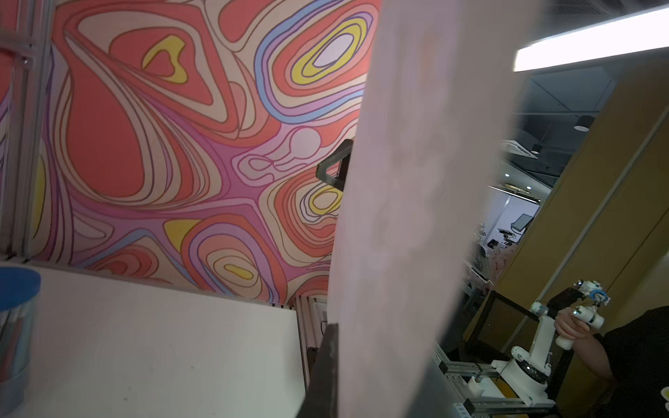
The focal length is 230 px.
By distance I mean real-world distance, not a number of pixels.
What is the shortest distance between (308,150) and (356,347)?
0.646 meters

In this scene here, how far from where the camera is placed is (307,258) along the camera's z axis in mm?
800

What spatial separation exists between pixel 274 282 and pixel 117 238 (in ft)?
1.477

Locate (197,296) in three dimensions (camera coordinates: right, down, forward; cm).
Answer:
(-38.8, 24.0, 65.4)

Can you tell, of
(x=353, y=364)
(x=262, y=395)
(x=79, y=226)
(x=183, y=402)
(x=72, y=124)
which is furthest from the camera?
(x=79, y=226)

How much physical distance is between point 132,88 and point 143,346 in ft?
1.770

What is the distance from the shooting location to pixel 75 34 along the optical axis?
494 millimetres

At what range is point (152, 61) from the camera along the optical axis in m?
0.536

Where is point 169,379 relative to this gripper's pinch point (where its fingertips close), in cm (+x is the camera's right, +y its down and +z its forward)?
(-32.7, 26.9, 36.3)

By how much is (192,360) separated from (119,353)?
0.132m

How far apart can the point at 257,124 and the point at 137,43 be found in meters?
0.292

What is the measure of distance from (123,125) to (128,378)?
51.5 centimetres

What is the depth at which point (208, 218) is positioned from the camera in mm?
678

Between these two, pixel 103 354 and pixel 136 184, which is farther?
pixel 136 184

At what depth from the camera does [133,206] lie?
2.042ft

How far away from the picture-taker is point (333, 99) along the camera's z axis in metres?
0.656

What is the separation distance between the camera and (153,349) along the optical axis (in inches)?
19.42

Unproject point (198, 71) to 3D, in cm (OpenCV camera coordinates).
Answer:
(-33.2, -30.3, 56.2)

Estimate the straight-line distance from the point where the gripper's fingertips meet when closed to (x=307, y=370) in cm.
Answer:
60.9

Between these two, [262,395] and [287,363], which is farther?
[287,363]

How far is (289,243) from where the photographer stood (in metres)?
0.765

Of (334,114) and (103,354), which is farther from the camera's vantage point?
(334,114)

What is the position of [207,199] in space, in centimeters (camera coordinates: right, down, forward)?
(-36.4, -1.6, 66.1)

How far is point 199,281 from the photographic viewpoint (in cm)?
73.4

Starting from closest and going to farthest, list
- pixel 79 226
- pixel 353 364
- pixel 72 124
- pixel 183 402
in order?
pixel 353 364 → pixel 183 402 → pixel 72 124 → pixel 79 226

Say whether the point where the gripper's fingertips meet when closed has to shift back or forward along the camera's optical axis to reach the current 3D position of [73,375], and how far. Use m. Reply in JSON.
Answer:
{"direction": "forward", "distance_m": 0.312}

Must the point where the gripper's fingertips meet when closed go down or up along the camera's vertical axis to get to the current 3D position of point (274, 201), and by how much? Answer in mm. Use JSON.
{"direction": "up", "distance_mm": 61}
